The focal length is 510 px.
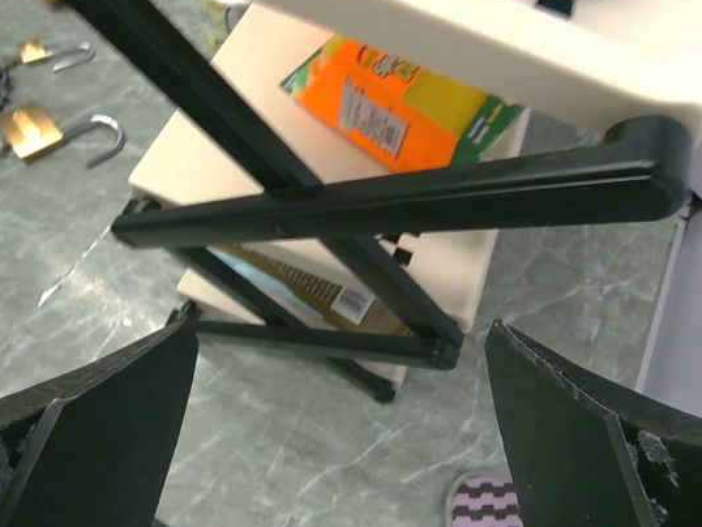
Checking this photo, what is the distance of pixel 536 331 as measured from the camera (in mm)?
588

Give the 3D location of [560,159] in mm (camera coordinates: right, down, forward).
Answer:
(63, -31, 153)

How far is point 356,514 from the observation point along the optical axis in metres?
0.48

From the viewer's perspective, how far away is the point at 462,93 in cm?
32.3

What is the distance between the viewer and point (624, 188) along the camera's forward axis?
0.14 meters

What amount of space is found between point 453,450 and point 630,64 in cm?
44.7

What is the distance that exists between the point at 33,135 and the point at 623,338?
0.72 meters

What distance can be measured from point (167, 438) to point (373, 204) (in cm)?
11.1

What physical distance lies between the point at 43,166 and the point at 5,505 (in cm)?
61.5

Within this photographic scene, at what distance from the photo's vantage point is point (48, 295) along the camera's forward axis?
0.53 meters

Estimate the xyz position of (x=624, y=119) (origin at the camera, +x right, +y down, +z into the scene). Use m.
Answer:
(0.082, -0.043, 0.153)

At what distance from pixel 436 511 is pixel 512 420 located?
426 millimetres

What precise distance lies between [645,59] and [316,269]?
0.23 metres

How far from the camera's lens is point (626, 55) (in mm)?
152

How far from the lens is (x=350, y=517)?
48.1cm

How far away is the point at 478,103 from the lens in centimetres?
32.2

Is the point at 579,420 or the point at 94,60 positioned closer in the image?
the point at 579,420

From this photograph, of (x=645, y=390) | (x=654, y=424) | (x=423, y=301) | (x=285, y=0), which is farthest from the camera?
(x=645, y=390)

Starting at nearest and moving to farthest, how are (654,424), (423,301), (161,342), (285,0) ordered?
(654,424), (161,342), (285,0), (423,301)

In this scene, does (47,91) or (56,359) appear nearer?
(56,359)

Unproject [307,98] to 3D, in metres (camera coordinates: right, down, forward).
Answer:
(-0.032, -0.119, 0.373)

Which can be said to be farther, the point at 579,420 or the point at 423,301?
the point at 423,301

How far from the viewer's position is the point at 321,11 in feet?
0.53
